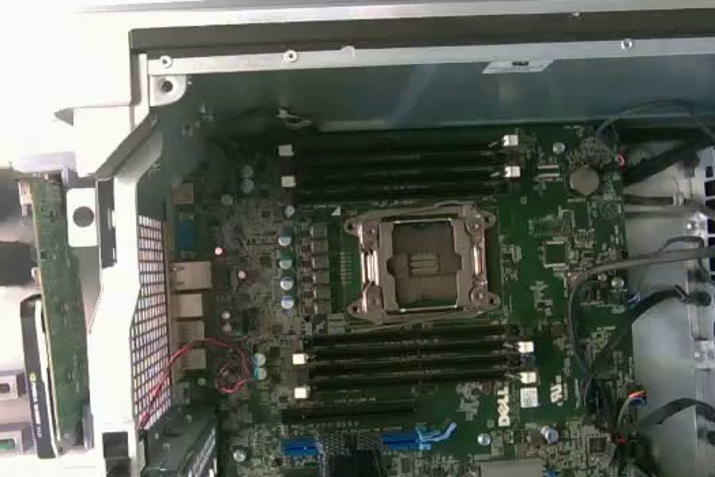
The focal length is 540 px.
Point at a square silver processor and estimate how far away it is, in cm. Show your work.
Position in the image: (422, 254)
Edges: (362, 267), (485, 258)
Size in the image = √((485 - 362)² + (267 - 258)²) = 123 px
True size ≈ 8.3 cm
Distance from the camera = focal length × true size / size in the image = 540 × 8.3 / 123 = 36.4 cm
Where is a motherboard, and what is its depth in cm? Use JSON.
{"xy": [386, 271], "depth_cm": 35.5}
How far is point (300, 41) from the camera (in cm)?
21.4
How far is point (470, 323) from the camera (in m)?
0.362
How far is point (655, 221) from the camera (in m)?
0.378
